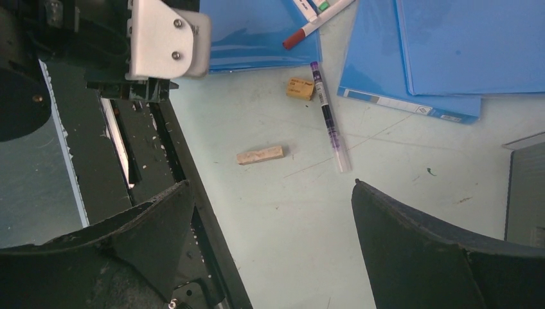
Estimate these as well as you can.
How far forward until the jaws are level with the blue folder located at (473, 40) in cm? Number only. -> 23
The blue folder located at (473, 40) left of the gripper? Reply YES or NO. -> NO
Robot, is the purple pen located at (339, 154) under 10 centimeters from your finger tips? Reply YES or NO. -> NO
